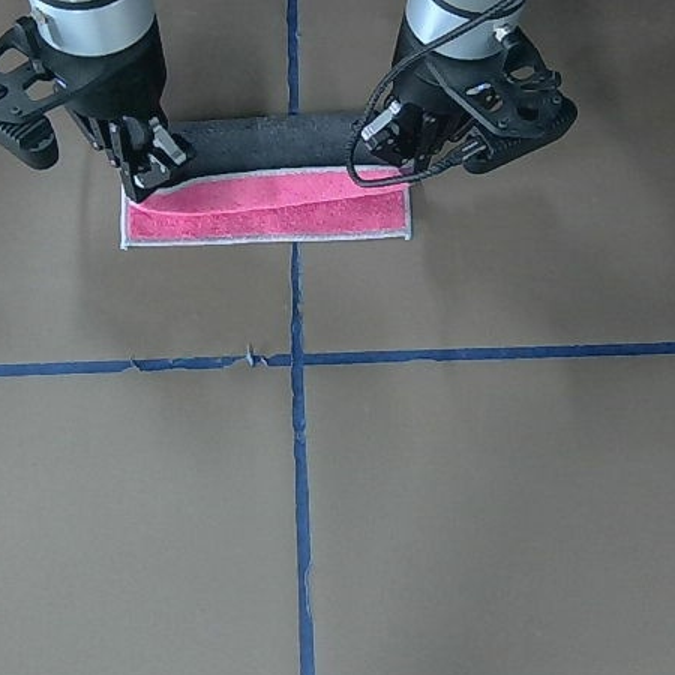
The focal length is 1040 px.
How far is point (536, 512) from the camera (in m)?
0.789
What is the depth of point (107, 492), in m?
0.783
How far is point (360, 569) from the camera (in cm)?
77.3
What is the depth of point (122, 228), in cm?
87.6
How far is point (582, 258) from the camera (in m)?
0.883
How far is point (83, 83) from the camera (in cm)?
65.1
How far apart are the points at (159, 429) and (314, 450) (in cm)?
12.2
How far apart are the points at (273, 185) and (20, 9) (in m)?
0.308
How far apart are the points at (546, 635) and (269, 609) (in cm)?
20.3
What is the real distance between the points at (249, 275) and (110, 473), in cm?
19.1
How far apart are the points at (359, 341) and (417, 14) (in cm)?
28.5
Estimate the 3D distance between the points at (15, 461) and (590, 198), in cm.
51.9
